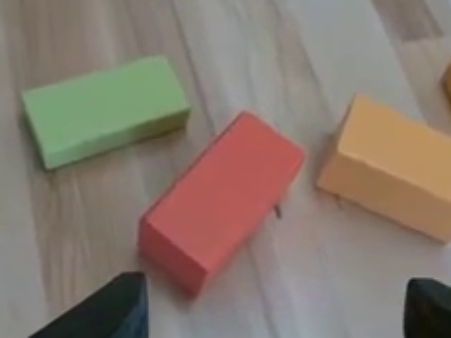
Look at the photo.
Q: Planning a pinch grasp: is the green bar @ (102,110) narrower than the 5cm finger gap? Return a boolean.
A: true
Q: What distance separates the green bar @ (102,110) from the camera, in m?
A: 0.246
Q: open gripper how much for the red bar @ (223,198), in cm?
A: 3.1
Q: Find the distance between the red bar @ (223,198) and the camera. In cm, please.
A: 22.1
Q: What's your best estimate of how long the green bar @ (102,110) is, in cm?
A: 6.1
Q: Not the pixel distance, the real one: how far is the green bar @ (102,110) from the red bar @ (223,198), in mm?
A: 63
